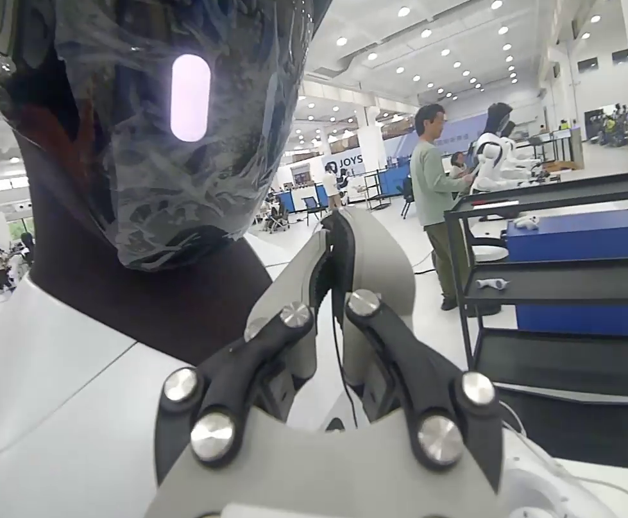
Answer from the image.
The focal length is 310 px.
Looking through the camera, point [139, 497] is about 15.6 centimeters away.
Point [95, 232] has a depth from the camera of 17.1 centimeters.
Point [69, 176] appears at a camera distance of 14.2 centimeters.
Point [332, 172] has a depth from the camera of 568.2 centimeters.
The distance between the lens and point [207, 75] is 13.0 centimeters.
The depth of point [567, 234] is 141.9 centimeters.
